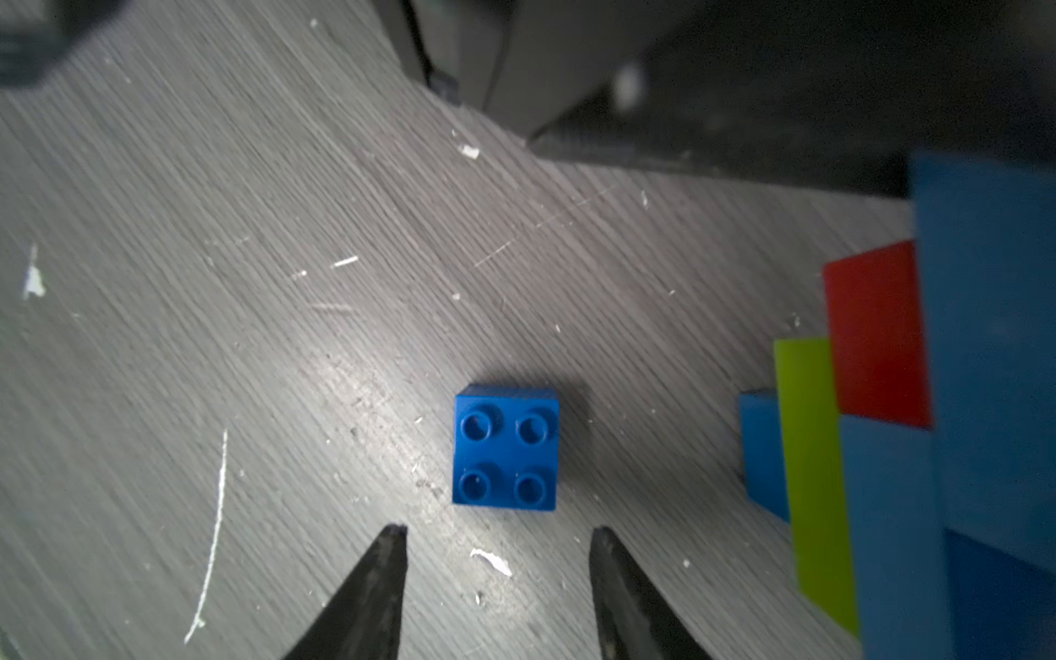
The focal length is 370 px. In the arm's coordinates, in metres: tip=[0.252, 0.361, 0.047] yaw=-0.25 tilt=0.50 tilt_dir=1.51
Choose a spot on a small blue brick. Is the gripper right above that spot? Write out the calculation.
Small blue brick: at (507, 436)
Going straight down, the gripper lands at: (521, 522)
Gap right in the image ≈ -0.004 m
Gap up in the image ≈ 0.023 m
Image right, in the arm's axes = (cos(yaw), sin(yaw)) = (cos(-0.25), sin(-0.25)) = (0.969, -0.247)
Image up, in the arm's axes = (-sin(yaw), cos(yaw)) = (0.247, 0.969)
Move = gap right · image right + gap up · image up = -0.004 · (0.969, -0.247) + 0.023 · (0.247, 0.969) = (0.002, 0.023) m
Target = tip + move = (0.252, 0.361) + (0.002, 0.023) = (0.254, 0.384) m
Length of the move = √(0.002² + 0.023²) = 0.023 m
Lined up (within 0.02 m)? 0.023 ≥ 0.02, so no
